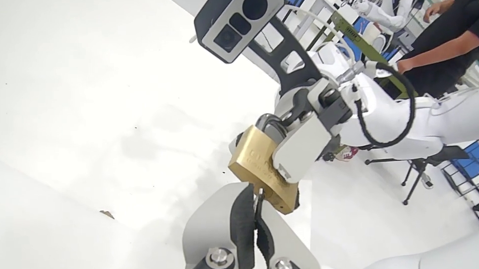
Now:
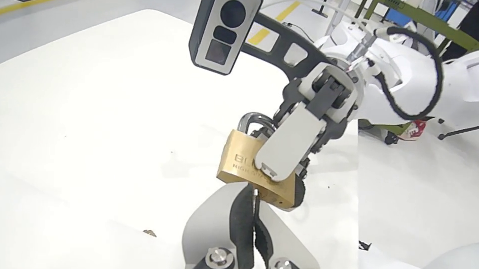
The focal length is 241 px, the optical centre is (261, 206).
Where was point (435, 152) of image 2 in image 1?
[361, 174]
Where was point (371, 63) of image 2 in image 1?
[355, 89]
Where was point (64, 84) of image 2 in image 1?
[12, 23]
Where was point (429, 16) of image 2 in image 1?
[376, 54]
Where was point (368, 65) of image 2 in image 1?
[351, 90]
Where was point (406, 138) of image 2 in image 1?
[340, 158]
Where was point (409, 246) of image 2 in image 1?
[332, 254]
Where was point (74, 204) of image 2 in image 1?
[14, 169]
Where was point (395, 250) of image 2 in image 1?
[321, 257]
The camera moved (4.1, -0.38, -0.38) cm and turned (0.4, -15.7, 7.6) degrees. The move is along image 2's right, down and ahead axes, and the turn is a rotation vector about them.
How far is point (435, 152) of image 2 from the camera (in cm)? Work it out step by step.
Same point in image 1: (361, 174)
Lens distortion: too large to triangulate
Depth ≈ 224.2 cm
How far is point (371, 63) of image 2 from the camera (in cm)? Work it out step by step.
Same point in image 1: (355, 89)
Lens distortion: too large to triangulate
Depth ≈ 22.1 cm
